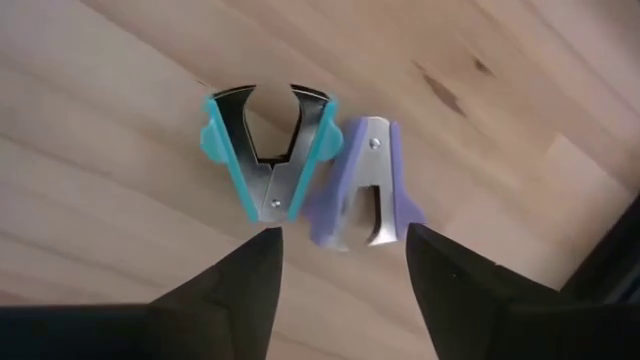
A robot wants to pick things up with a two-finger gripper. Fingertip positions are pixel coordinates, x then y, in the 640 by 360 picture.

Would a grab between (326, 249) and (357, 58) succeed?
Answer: No

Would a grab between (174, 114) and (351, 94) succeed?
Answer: Yes

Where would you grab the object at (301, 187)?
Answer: [[188, 148], [349, 136]]

